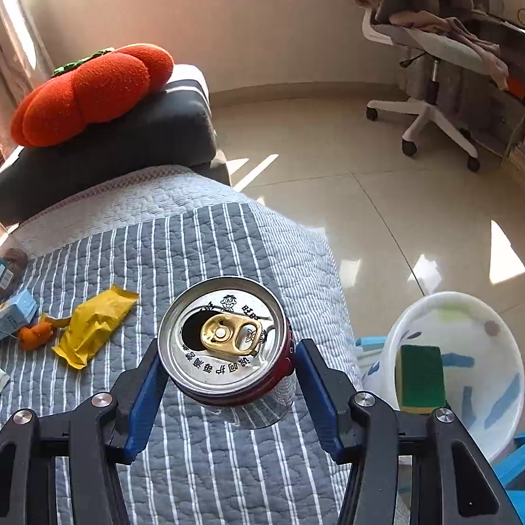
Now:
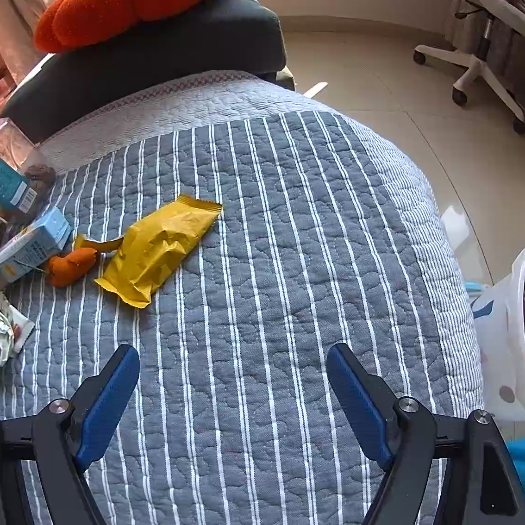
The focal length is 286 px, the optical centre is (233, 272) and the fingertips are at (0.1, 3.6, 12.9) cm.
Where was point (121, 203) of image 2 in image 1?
[72, 289]
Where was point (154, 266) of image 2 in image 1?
[89, 339]
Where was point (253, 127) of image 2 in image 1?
[171, 224]
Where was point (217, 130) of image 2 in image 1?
[144, 228]
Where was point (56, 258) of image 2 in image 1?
[24, 329]
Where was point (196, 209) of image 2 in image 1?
[121, 297]
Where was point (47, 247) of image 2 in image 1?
[19, 320]
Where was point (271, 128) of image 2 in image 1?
[185, 224]
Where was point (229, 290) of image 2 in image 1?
[139, 358]
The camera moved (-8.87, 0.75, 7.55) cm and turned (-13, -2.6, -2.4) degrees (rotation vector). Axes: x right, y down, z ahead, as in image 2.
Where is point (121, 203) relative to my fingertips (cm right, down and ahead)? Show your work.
In image 1: (72, 289)
Lens distortion: too large to triangulate
Depth ≈ 29.6 cm
Right of the camera ≈ -12.6 cm
Down from the camera ≈ -7.7 cm
Offset = (right, down, depth) − fingertips = (-12.6, -7.7, 29.6) − (0.1, 3.6, 12.9) = (-12.7, -11.3, 16.7) cm
If I closed now, would that point be between the fingertips? no
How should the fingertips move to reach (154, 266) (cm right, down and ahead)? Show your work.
In image 1: (89, 339)
Lens distortion: too large to triangulate
Depth ≈ 23.9 cm
Right of the camera ≈ -6.8 cm
Down from the camera ≈ -0.5 cm
Offset = (right, down, depth) − fingertips = (-6.8, -0.5, 23.9) − (0.1, 3.6, 12.9) = (-6.9, -4.1, 11.0) cm
If I closed now, would that point be between the fingertips? no
